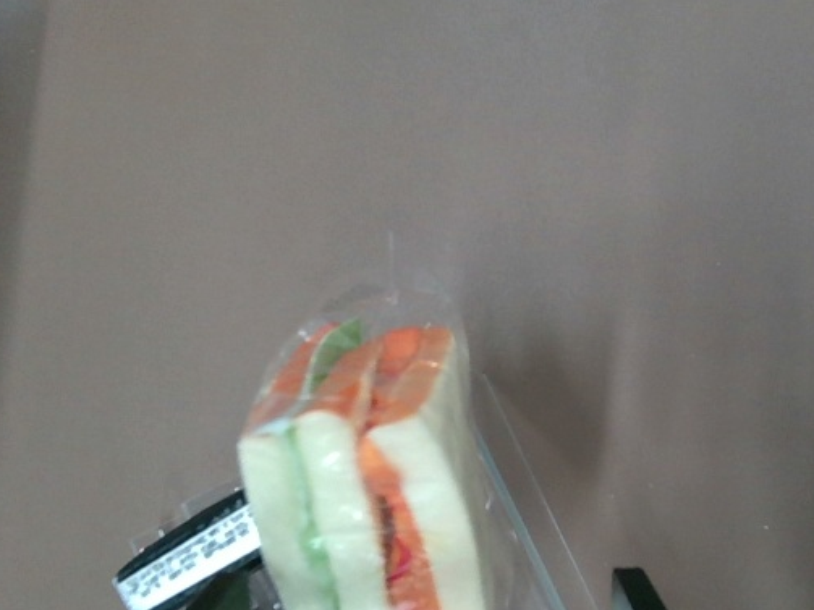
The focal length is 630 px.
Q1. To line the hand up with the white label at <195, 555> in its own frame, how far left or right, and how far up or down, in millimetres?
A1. 103 mm to the left / 36 mm down.

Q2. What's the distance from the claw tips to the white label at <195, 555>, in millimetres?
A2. Approximately 140 mm.

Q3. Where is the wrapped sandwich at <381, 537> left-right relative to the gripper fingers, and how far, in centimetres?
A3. 1.0 cm to the left.

